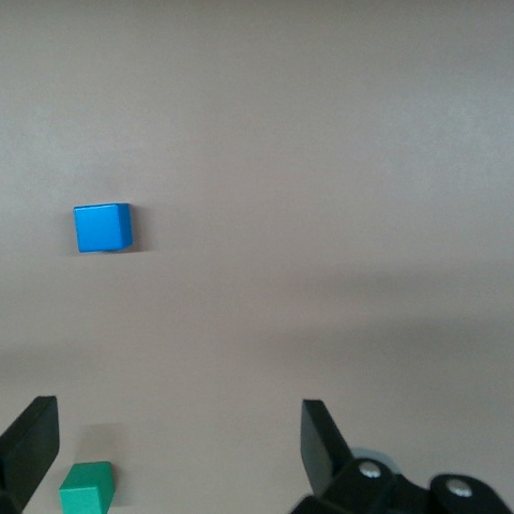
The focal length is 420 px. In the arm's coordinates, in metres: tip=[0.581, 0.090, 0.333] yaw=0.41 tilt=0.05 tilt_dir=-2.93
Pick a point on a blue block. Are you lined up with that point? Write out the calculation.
Blue block: at (103, 225)
Spot straight below the gripper: (212, 278)
Gap right in the picture ≈ -0.115 m
Gap up in the picture ≈ 0.065 m
Picture right, in the arm's axes = (cos(yaw), sin(yaw)) = (cos(0.41), sin(0.41)) = (0.917, 0.399)
Picture up, in the arm's axes = (-sin(yaw), cos(yaw)) = (-0.399, 0.917)
Move = gap right × picture right + gap up × picture up = -0.115 × (0.917, 0.399) + 0.065 × (-0.399, 0.917) = (-0.131, 0.014) m
Target = tip + move = (0.581, 0.090) + (-0.131, 0.014) = (0.450, 0.104) m
Distance to move = √((-0.131)² + 0.014²) = 0.132 m
Lined up (within 0.02 m)? 0.132 ≥ 0.02, so no
